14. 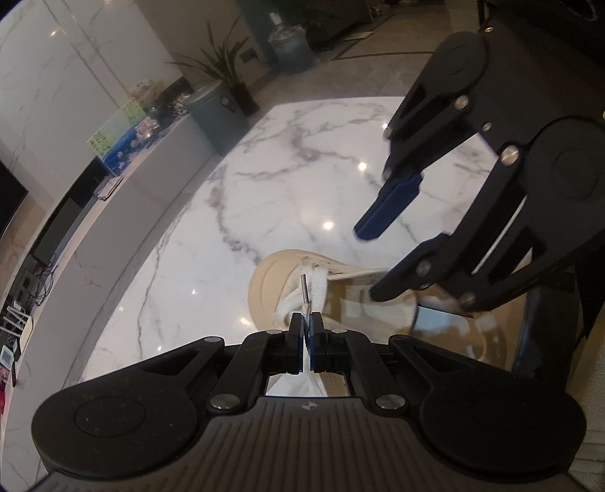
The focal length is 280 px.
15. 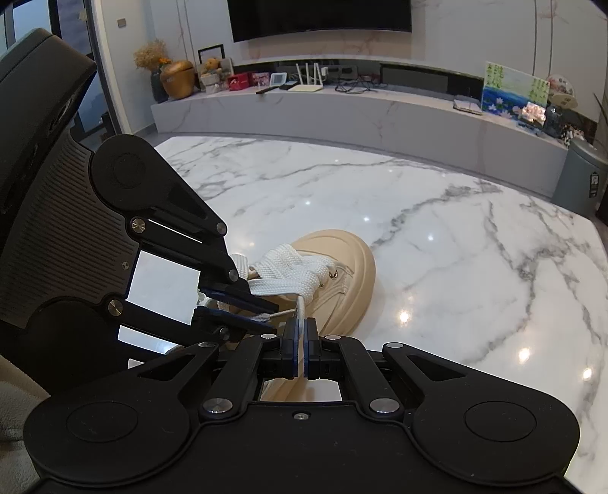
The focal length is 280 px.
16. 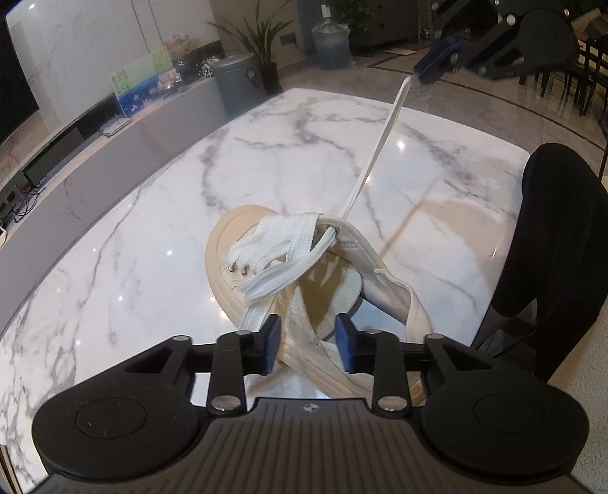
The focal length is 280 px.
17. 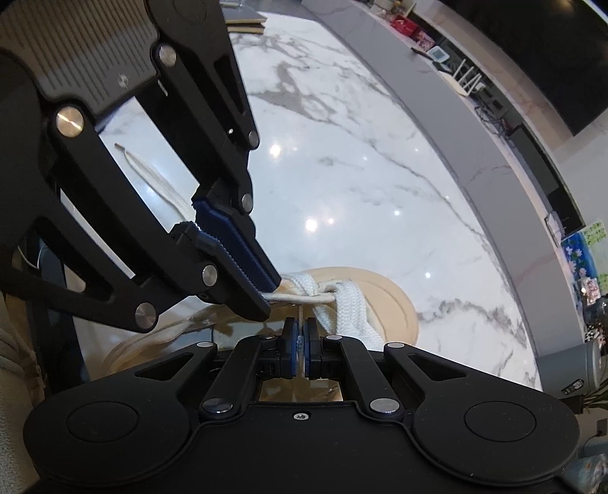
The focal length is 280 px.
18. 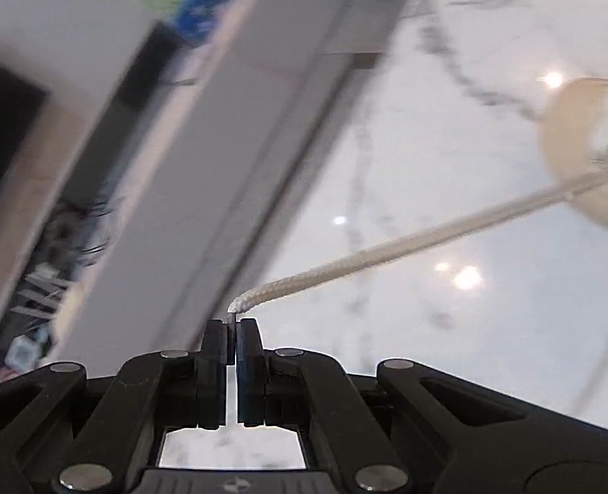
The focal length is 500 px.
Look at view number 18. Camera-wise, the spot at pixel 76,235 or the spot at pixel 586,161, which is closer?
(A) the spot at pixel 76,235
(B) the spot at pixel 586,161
B
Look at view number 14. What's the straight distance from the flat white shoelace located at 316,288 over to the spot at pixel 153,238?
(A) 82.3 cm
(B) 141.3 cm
B
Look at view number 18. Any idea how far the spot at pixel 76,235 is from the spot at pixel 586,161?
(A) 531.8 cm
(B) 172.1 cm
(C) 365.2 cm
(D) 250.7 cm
B
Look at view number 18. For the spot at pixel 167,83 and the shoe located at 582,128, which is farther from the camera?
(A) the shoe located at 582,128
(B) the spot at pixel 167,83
B
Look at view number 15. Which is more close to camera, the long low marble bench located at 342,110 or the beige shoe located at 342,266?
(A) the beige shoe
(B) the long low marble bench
A
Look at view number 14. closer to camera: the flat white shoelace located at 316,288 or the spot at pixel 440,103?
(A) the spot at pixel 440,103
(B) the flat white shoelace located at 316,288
A
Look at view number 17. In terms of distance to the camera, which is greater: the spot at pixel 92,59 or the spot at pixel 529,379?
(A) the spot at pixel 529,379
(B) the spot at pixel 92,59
A
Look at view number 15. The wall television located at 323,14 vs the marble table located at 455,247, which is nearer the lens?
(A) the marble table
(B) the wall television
A
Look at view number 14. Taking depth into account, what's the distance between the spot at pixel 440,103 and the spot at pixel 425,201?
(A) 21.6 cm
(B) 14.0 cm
A
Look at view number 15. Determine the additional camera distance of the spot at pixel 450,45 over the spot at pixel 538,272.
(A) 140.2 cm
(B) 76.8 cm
B
